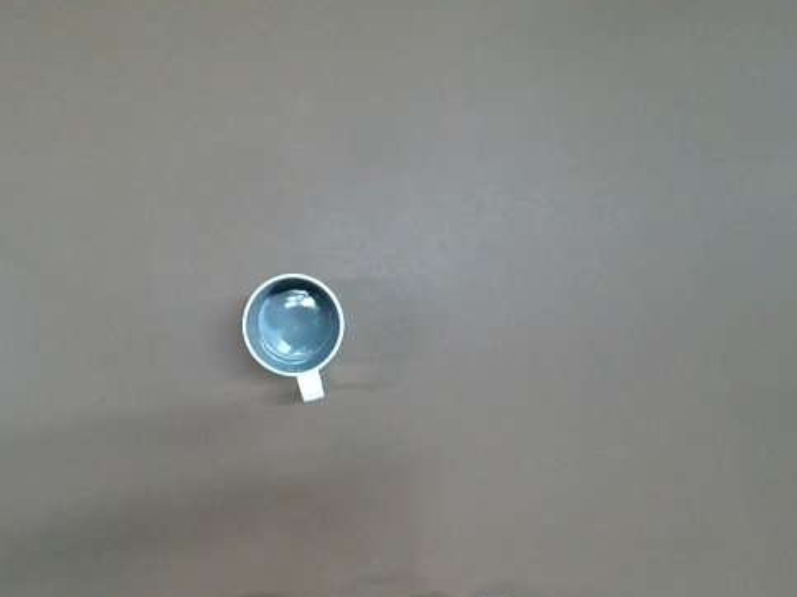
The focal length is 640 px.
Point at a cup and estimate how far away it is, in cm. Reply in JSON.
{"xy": [291, 317], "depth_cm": 57.0}
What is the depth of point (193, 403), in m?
0.61
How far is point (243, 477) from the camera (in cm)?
62.3
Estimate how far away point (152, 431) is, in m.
0.62
